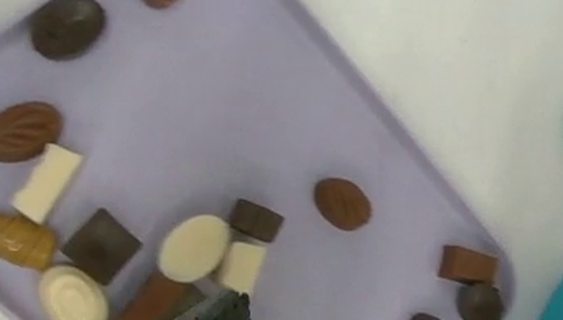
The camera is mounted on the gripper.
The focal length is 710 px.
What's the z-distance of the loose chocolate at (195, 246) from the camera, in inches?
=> 14.5
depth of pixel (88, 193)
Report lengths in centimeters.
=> 37.0
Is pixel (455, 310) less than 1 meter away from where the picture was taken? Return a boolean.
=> true
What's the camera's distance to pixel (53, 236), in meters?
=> 0.351
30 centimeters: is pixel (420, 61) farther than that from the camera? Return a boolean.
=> true
